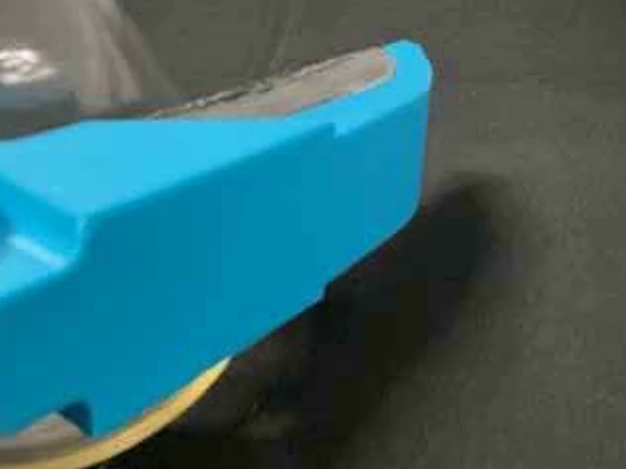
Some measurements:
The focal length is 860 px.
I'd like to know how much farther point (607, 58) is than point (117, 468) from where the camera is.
67 mm.

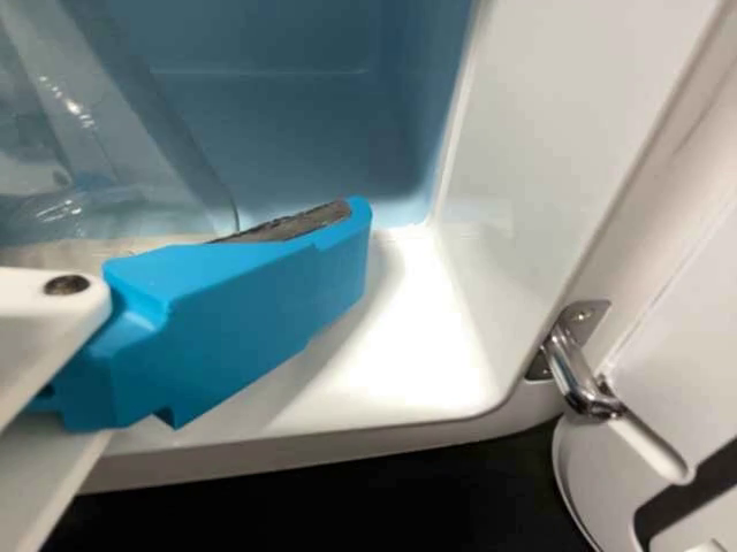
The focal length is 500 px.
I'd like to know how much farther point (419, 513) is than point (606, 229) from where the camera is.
58 mm.

